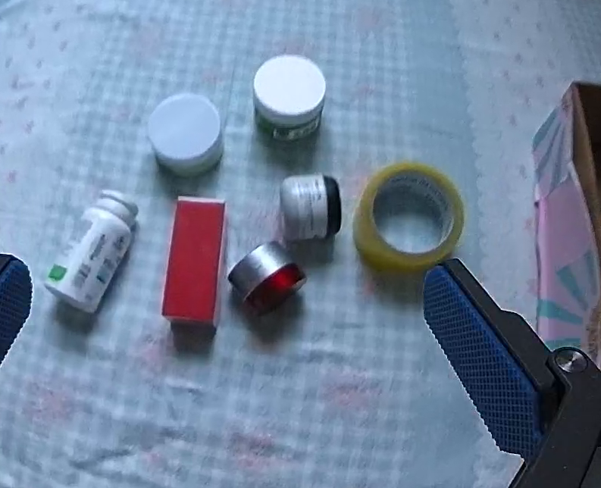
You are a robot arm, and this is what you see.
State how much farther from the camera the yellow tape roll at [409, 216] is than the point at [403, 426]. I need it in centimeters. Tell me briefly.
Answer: About 6 centimeters.
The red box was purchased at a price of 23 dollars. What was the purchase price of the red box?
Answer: The red box was purchased for 23 dollars.
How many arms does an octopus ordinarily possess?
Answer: An octopus ordinarily possesses eight arms.
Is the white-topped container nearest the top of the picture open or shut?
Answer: It is shut, with its white lid in place.
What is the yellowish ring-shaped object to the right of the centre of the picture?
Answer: It is a roll of adhesive tape.
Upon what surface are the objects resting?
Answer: A pale blue checked cloth
